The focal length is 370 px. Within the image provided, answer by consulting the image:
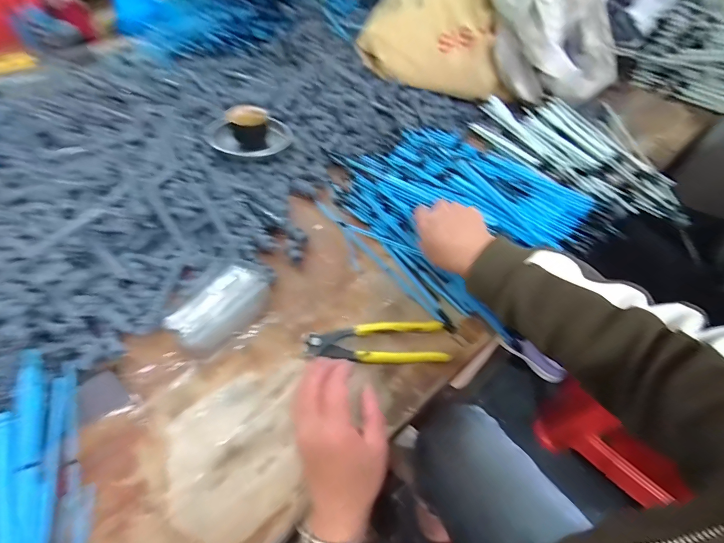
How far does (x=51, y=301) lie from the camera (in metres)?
0.427

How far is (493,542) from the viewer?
0.437 m

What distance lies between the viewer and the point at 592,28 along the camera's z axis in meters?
0.776

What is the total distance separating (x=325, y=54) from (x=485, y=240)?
653 millimetres

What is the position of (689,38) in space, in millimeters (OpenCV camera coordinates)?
(755, -539, 830)

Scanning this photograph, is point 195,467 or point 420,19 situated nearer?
point 195,467

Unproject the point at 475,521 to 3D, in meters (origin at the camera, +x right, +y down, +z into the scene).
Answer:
(0.140, 0.309, 0.456)

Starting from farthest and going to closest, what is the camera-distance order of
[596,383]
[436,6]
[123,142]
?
[436,6] → [123,142] → [596,383]

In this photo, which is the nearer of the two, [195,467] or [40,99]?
[195,467]

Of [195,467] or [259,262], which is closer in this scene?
[195,467]

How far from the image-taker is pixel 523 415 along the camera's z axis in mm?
1117

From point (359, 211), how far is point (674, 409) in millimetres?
422

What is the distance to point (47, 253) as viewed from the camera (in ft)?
1.422

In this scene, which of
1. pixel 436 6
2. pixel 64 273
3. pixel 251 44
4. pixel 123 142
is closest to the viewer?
pixel 64 273

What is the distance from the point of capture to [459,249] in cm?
40.8

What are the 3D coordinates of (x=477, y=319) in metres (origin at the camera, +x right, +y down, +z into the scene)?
(0.143, 0.058, 0.450)

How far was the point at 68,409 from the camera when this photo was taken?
0.364 meters

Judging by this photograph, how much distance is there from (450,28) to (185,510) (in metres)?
0.797

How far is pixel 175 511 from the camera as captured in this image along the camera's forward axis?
328 millimetres

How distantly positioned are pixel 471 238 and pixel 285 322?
0.793 ft

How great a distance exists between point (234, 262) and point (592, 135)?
0.631 m

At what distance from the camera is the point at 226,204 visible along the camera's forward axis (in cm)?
53.5

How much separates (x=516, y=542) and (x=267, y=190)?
1.877ft
